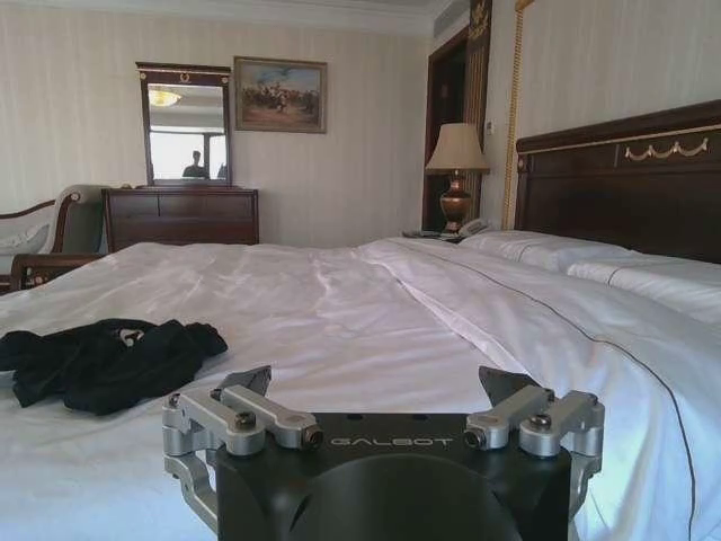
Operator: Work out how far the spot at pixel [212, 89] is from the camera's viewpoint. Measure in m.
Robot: 3.57 m
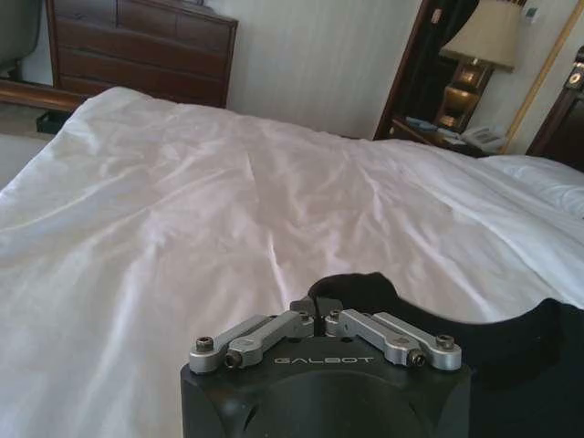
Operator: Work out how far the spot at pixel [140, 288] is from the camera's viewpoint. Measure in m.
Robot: 0.46 m
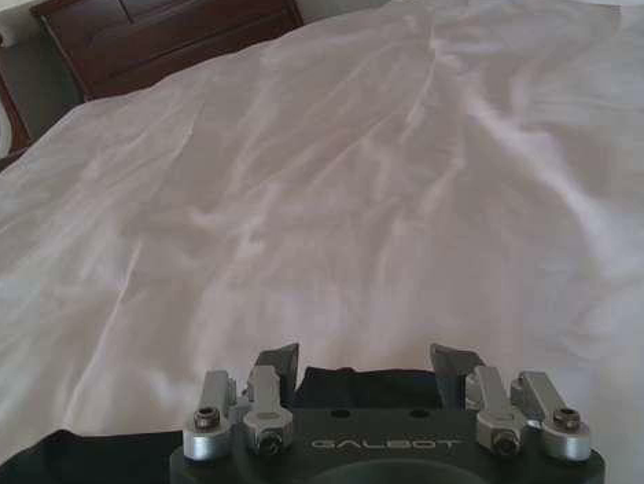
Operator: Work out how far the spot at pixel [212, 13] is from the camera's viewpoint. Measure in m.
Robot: 2.43 m
